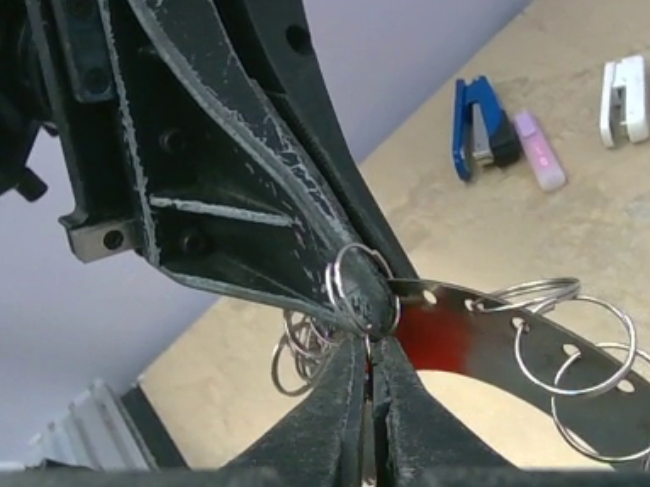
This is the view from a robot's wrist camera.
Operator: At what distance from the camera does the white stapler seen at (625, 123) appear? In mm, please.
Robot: About 587 mm.
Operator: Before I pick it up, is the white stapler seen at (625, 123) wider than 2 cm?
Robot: Yes.
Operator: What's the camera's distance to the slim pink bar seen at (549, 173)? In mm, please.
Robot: About 612 mm.
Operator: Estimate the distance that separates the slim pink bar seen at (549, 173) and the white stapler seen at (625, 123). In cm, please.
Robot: About 7.8 cm.
